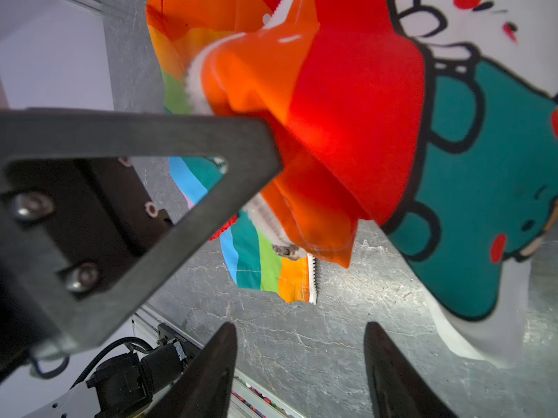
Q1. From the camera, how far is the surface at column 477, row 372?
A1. 152 mm.

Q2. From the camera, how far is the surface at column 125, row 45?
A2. 527 mm.

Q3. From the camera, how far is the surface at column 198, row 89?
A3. 72 mm.

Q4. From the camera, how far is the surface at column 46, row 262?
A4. 68 mm.

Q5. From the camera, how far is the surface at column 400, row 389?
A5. 59 mm.

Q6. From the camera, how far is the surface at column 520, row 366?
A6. 137 mm.

